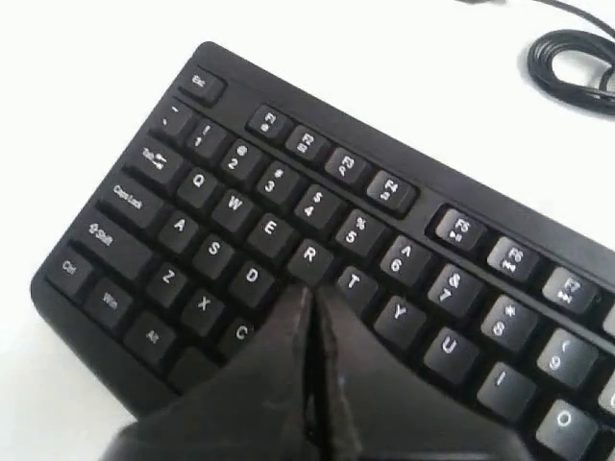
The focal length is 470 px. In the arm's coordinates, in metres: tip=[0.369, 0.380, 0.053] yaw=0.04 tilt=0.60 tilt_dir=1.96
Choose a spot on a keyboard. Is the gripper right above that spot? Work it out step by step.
Keyboard: at (248, 189)
Where the gripper would land: (340, 335)
Offset right in the image ≈ -0.038 m
Offset up in the image ≈ 0.056 m
Image right, in the arm's axes = (cos(yaw), sin(yaw)) = (cos(0.04), sin(0.04)) = (0.999, 0.040)
Image up, in the arm's axes = (-sin(yaw), cos(yaw)) = (-0.040, 0.999)
Move = offset right * image right + offset up * image up = -0.038 * (0.999, 0.040) + 0.056 * (-0.040, 0.999) = (-0.040, 0.054) m
New position = tip + move = (0.369, 0.380) + (-0.040, 0.054) = (0.329, 0.434) m
Length of the move = sqrt((-0.040)^2 + 0.054^2) = 0.067 m
Lined up (within 0.02 m)? 0.067 >= 0.02, so no
